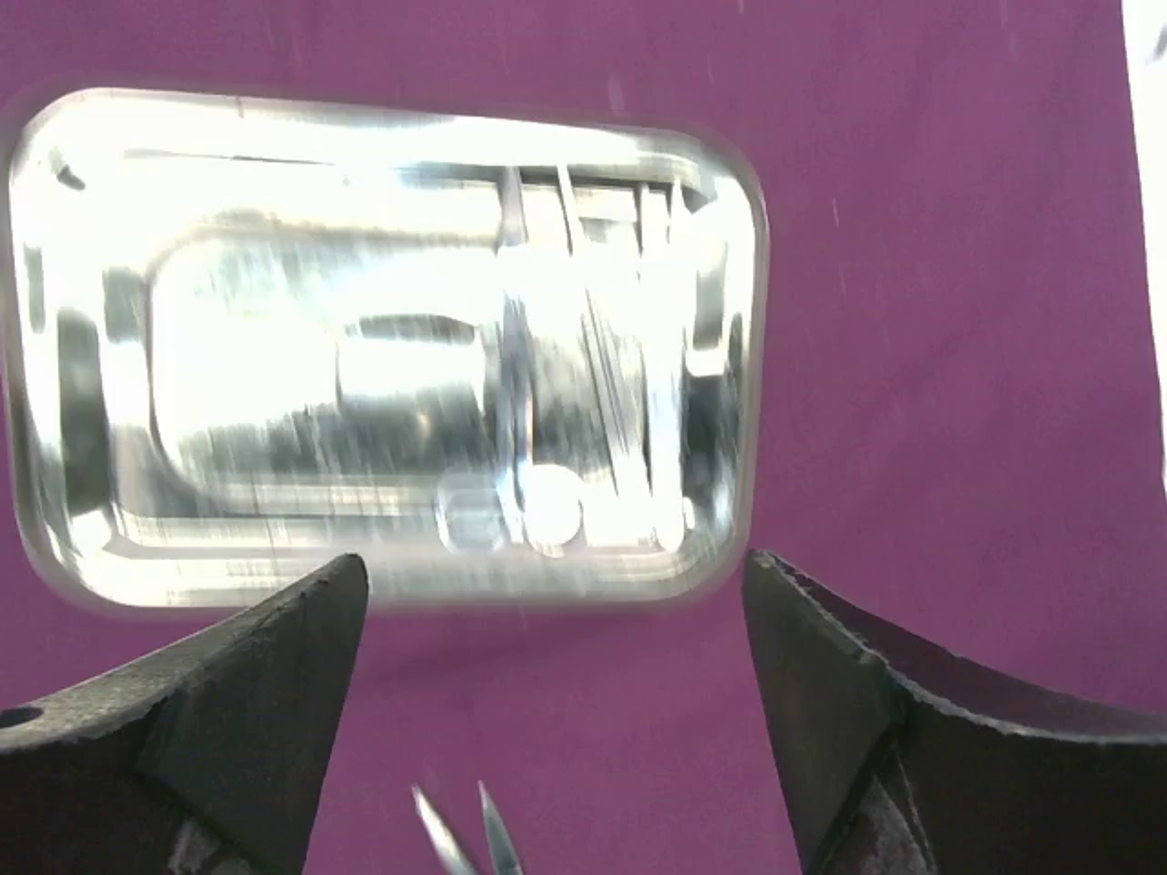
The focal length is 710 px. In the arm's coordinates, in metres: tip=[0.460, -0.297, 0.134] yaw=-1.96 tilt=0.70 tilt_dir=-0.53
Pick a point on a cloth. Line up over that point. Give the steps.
Cloth: at (958, 456)
Where the gripper would land: (530, 464)
Offset right in the image: about 0.171 m
Offset up in the image: about 0.000 m
Image right, in the arm's axes = (cos(yaw), sin(yaw)) = (cos(-1.96), sin(-1.96)) = (-0.379, -0.925)
Image up, in the arm's axes = (-sin(yaw), cos(yaw)) = (0.925, -0.379)
Move = offset right * image right + offset up * image up = 0.171 * (-0.379, -0.925) + 0.000 * (0.925, -0.379) = (-0.065, -0.158) m
Goal = tip + move = (0.460, -0.297) + (-0.065, -0.158) = (0.395, -0.455) m
Length of the move = sqrt((-0.065)^2 + (-0.158)^2) = 0.171 m
Already lined up (within 0.02 m)? 0.171 >= 0.02, so no
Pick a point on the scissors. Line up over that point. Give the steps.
Scissors: at (496, 828)
Where the gripper would land: (530, 464)
Offset right in the image: about -0.014 m
Offset up in the image: about -0.147 m
Image right, in the arm's axes = (cos(yaw), sin(yaw)) = (cos(-1.96), sin(-1.96)) = (-0.379, -0.925)
Image up, in the arm's axes = (-sin(yaw), cos(yaw)) = (0.925, -0.379)
Move = offset right * image right + offset up * image up = -0.014 * (-0.379, -0.925) + (-0.147) * (0.925, -0.379) = (-0.131, 0.069) m
Goal = tip + move = (0.460, -0.297) + (-0.131, 0.069) = (0.329, -0.228) m
Length of the move = sqrt((-0.131)^2 + 0.069^2) = 0.148 m
Already lined up (within 0.02 m)? 0.148 >= 0.02, so no
